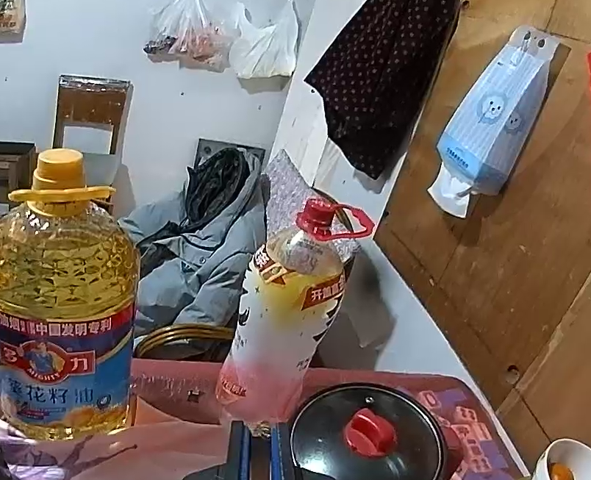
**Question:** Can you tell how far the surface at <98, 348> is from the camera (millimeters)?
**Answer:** In camera coordinates, the surface at <98, 348> has a depth of 377 millimeters.

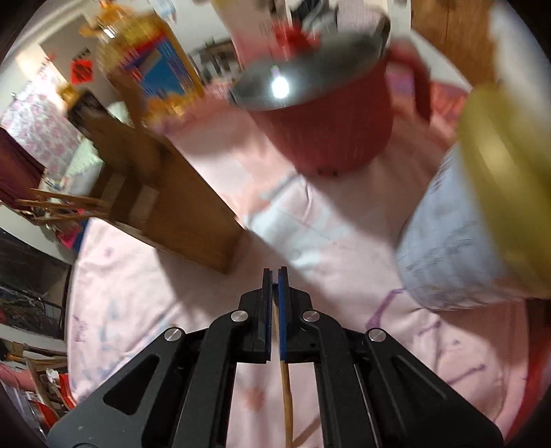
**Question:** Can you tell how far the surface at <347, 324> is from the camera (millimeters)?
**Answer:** In camera coordinates, the surface at <347, 324> has a depth of 176 millimeters.

